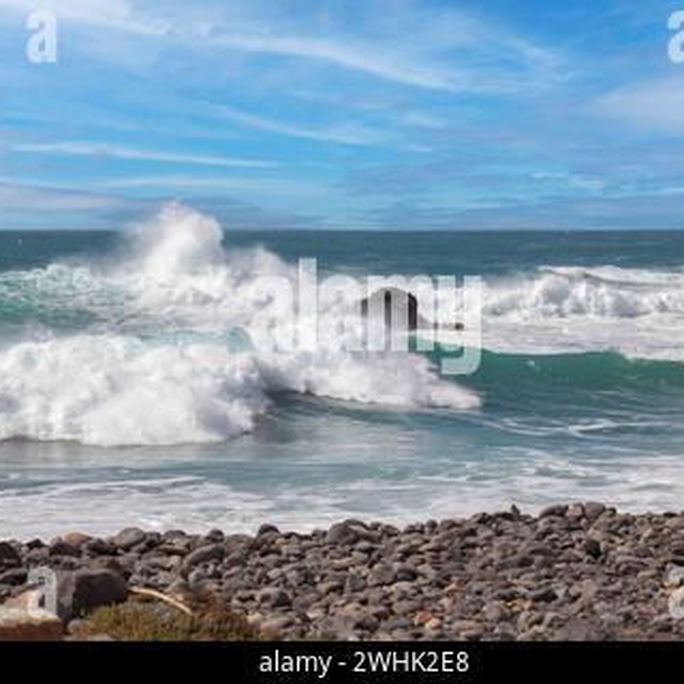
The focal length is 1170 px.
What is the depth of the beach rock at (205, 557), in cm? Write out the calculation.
Opposite edges: (181, 565), (222, 547)
Real size ~ 31.0 cm
Apparent size = sqrt((222 - 181)**2 + (565 - 547)**2) = 45 px
Depth = focal length * real size / apparent size = 1170 * 31.0 / 45 = 806.0 cm
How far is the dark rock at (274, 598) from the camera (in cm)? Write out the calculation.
Opposite edges: (256, 597), (290, 598)
Real size ~ 20.4 cm
Apparent size = sqrt((290 - 256)**2 + (598 - 597)**2) = 34 px
Depth = focal length * real size / apparent size = 1170 * 20.4 / 34 = 702.0 cm
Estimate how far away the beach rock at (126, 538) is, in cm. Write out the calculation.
Opposite edges: (114, 546), (143, 530)
Real size ~ 24.1 cm
Apparent size = sqrt((143 - 114)**2 + (546 - 530)**2) = 33 px
Depth = focal length * real size / apparent size = 1170 * 24.1 / 33 = 854.5 cm
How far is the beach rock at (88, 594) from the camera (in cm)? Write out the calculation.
Opposite edges: (57, 592), (127, 592)
Real size ~ 36.0 cm
Apparent size = 127 - 57 = 70 px
Depth = focal length * real size / apparent size = 1170 * 36.0 / 70 = 601.7 cm
